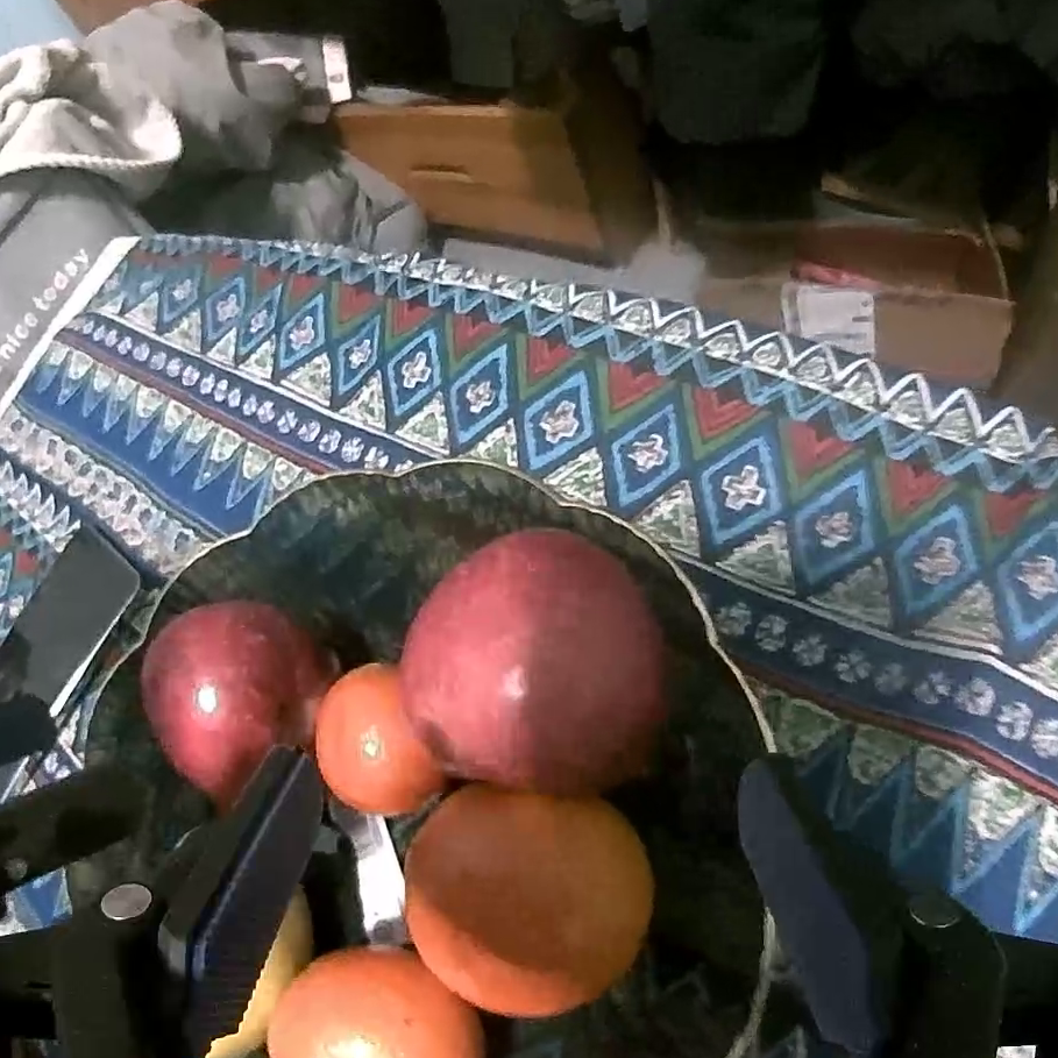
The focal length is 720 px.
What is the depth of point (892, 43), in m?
0.321
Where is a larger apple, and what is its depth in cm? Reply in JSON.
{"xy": [538, 660], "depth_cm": 16.2}
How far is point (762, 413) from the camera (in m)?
0.232
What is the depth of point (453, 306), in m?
0.288
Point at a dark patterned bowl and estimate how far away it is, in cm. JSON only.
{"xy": [696, 632], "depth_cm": 17.6}
